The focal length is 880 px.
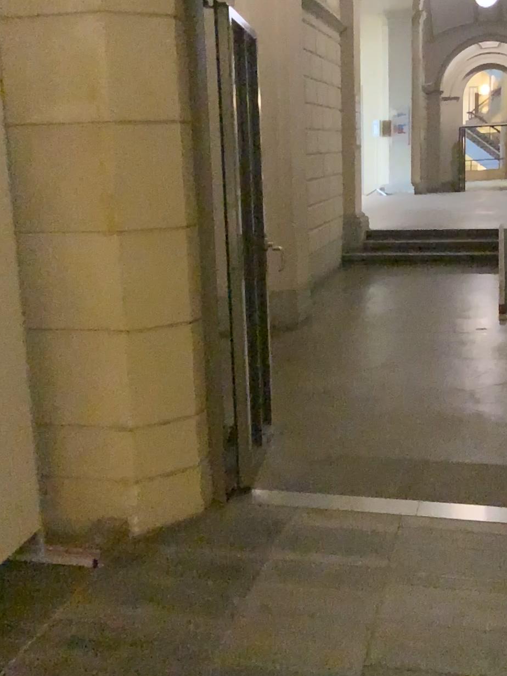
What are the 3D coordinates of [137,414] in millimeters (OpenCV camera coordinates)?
(-462, 305, 3556)

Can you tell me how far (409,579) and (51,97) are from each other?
2202mm

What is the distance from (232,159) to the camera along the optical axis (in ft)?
12.8

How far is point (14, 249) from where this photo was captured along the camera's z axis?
3.38 metres

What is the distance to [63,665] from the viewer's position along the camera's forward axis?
270 centimetres

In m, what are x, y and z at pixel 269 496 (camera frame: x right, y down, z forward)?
(0.07, 0.70, 3.90)

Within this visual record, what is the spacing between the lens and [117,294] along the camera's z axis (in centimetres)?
343

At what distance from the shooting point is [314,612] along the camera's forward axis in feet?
9.61

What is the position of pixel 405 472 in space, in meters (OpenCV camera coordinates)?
(0.70, 0.62, 4.09)

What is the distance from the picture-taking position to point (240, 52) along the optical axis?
12.9ft

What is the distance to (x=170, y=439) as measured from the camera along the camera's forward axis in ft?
12.0

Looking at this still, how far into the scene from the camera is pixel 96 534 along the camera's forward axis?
3.55 m

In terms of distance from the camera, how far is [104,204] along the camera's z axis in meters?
3.35

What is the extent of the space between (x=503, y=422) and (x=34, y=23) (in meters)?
3.04
